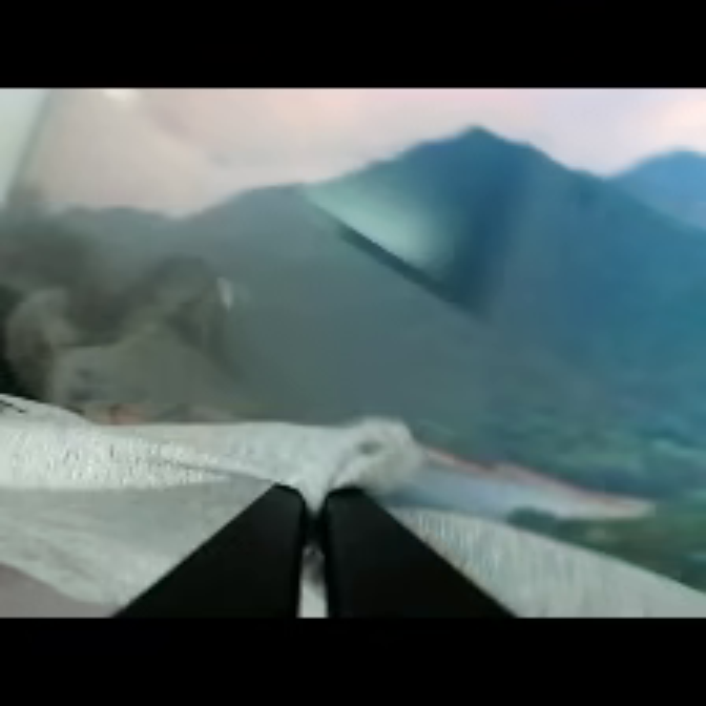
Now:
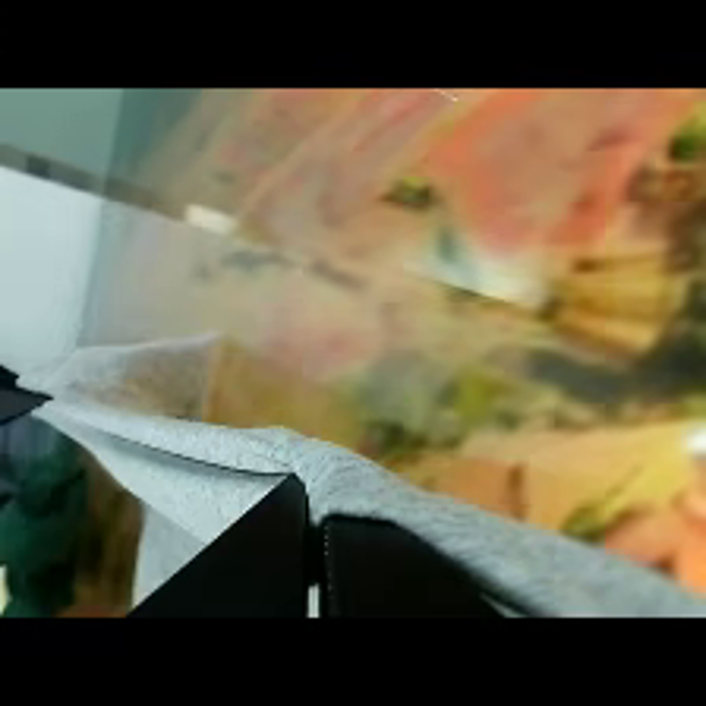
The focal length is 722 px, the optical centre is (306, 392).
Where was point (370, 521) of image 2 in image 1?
on the gripper
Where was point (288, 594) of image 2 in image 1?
on the gripper
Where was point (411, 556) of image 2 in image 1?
on the gripper
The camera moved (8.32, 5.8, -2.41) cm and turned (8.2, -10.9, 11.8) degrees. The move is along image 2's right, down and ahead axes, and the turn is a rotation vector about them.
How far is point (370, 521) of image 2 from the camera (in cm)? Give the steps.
Same point in image 1: it moves with the camera, so can't triangulate
Depth ≈ 15.9 cm
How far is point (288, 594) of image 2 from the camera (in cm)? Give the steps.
Same point in image 1: it moves with the camera, so can't triangulate
Depth ≈ 13.0 cm
